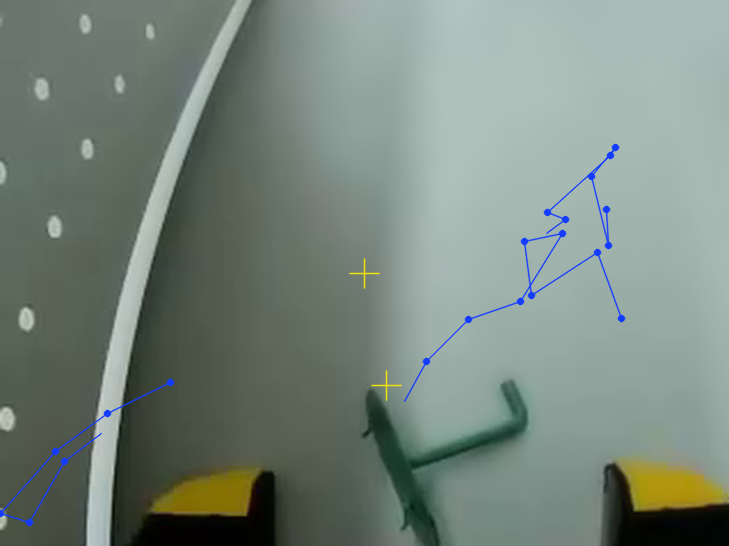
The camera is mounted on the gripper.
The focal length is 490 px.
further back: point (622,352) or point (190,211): point (190,211)
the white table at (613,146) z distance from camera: 16.3 centimetres
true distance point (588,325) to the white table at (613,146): 7.4 centimetres
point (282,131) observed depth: 18.1 centimetres
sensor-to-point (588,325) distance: 13.7 centimetres
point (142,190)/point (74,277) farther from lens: point (142,190)
